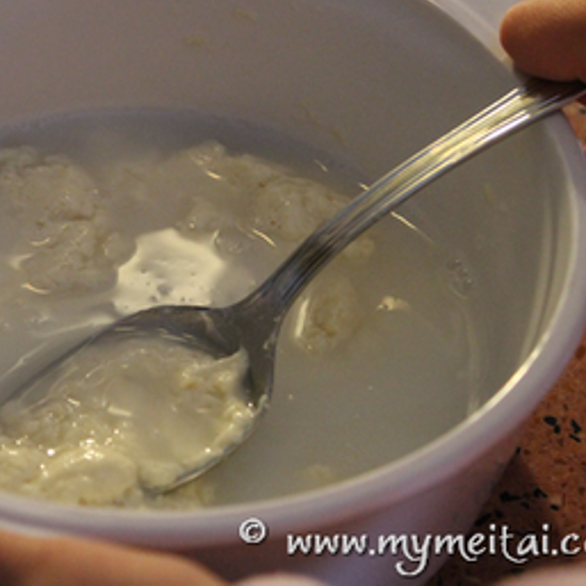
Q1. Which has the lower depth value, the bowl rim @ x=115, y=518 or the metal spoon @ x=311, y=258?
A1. The bowl rim

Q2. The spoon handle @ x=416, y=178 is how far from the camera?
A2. 31.6 cm

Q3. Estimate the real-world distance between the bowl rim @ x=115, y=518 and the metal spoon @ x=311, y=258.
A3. 10.9 cm

